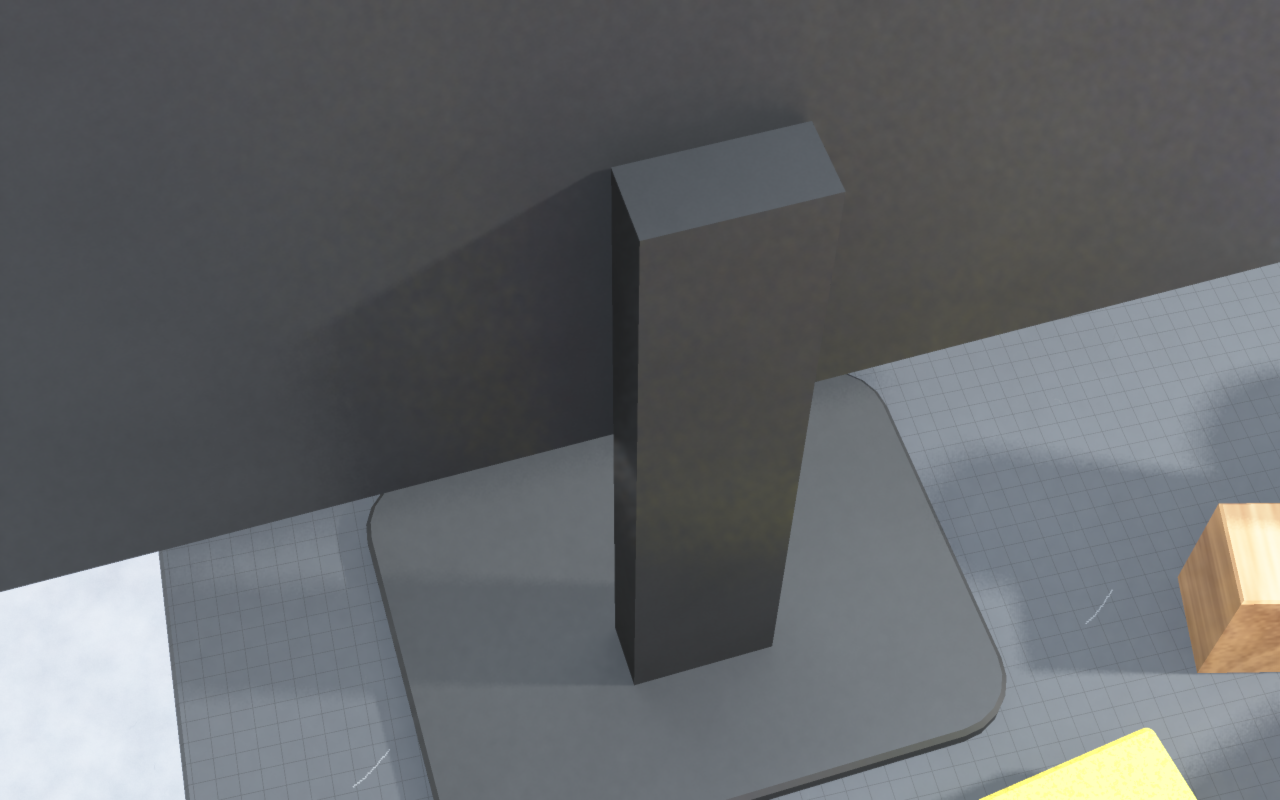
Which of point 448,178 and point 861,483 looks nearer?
point 448,178

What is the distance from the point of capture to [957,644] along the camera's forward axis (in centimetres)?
68.8

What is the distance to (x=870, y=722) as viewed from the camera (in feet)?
2.199

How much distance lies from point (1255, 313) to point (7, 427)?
53.5 cm

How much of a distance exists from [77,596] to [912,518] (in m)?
0.994

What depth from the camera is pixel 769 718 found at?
0.671 metres

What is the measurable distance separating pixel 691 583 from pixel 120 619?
99.9cm

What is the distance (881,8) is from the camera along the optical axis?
0.447 metres

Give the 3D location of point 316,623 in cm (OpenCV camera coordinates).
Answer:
(-12.6, 8.7, 70.1)

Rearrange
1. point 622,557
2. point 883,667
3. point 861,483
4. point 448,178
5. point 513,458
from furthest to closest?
point 861,483
point 883,667
point 622,557
point 513,458
point 448,178

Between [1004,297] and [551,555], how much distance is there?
219 millimetres

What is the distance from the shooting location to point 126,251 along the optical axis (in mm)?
437

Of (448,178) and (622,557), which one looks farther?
(622,557)

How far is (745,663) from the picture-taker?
2.240ft

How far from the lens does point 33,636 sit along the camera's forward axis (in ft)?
4.904

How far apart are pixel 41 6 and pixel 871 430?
44.0cm

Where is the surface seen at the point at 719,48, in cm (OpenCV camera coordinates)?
(1.9, -8.6, 44.2)

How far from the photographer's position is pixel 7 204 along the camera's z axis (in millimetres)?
412

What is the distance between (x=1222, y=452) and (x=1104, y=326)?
75 millimetres

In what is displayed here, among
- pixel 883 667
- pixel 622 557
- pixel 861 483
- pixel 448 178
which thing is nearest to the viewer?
pixel 448 178

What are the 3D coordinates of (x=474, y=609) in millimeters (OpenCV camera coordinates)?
(-64, 81, 694)

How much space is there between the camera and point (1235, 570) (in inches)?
25.56

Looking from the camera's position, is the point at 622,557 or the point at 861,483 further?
the point at 861,483
